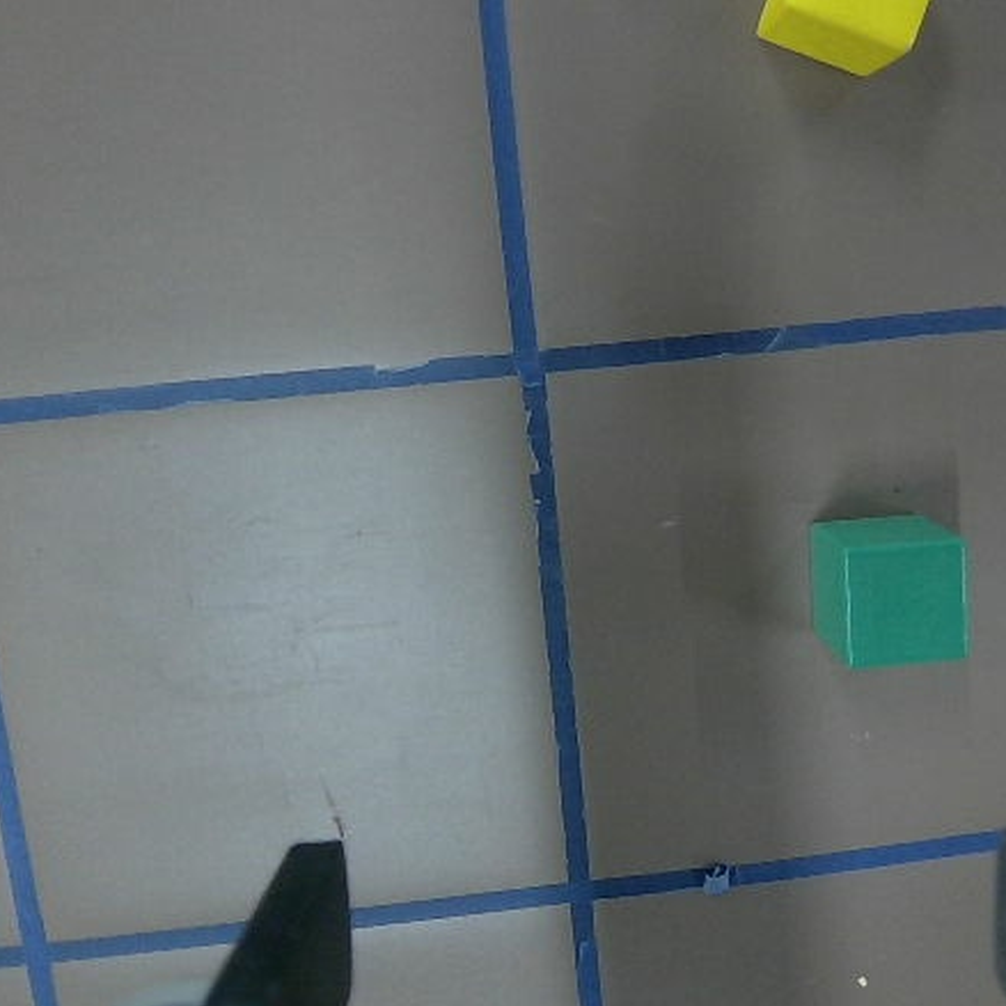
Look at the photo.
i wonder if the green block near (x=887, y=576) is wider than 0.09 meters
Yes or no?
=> no
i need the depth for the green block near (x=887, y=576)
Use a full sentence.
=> In this image, the depth of the green block near (x=887, y=576) is roughly 0.410 meters.
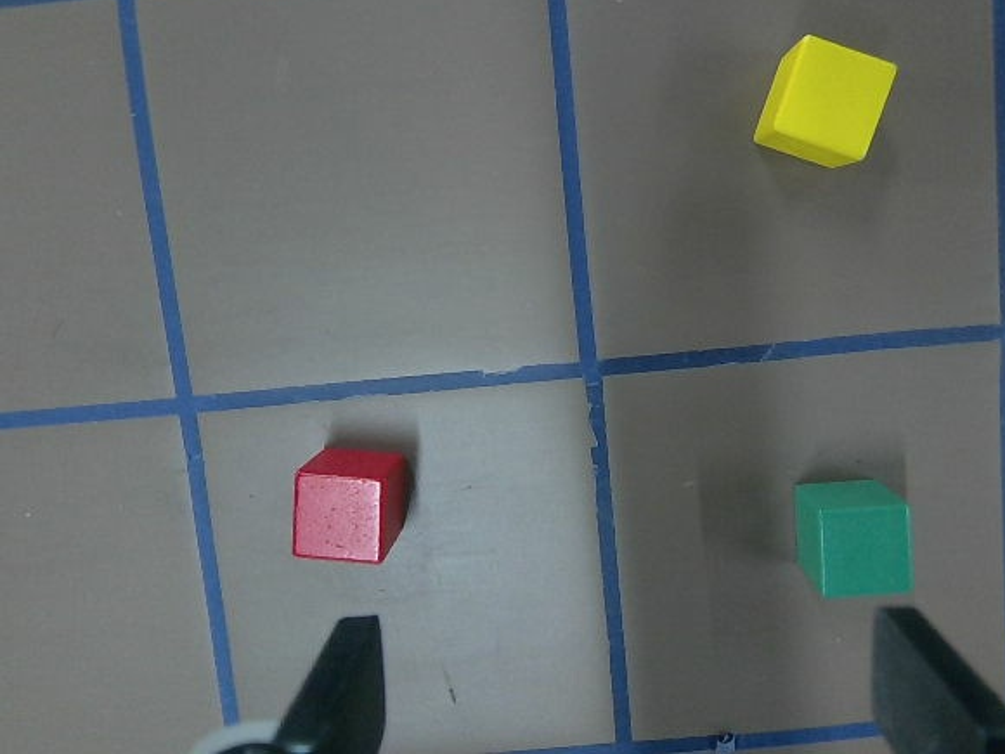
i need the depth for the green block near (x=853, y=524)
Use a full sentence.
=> In this image, the depth of the green block near (x=853, y=524) is roughly 0.424 meters.
